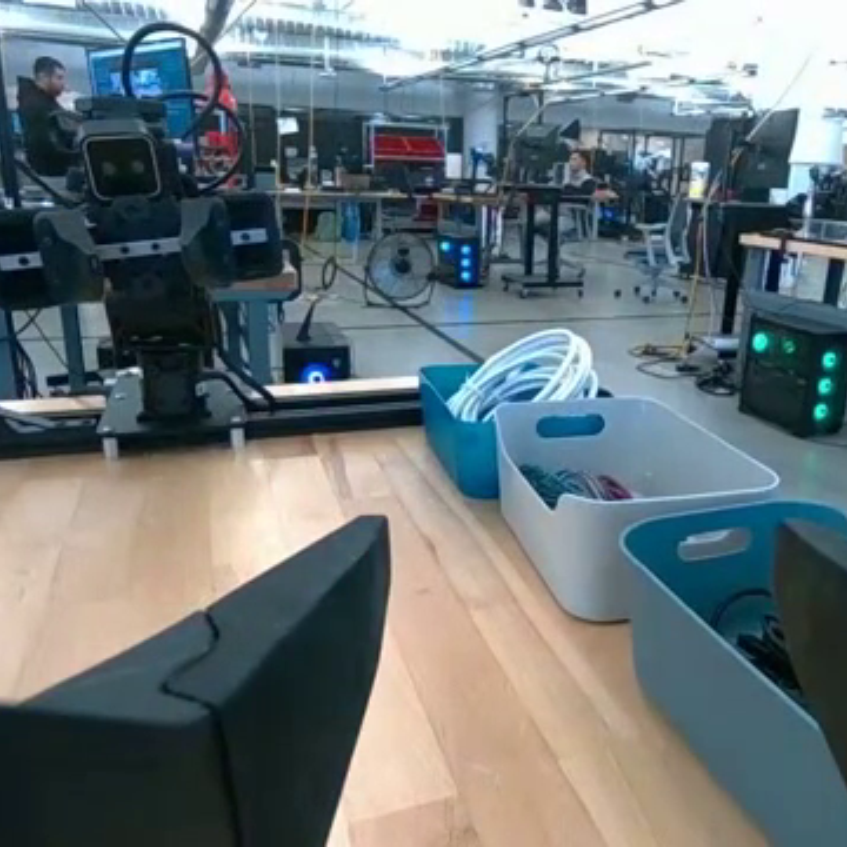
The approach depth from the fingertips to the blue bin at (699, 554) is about 0.27 m.
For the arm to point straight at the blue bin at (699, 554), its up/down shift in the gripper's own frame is 0.16 m down.
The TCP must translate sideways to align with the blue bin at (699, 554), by 0.09 m right.
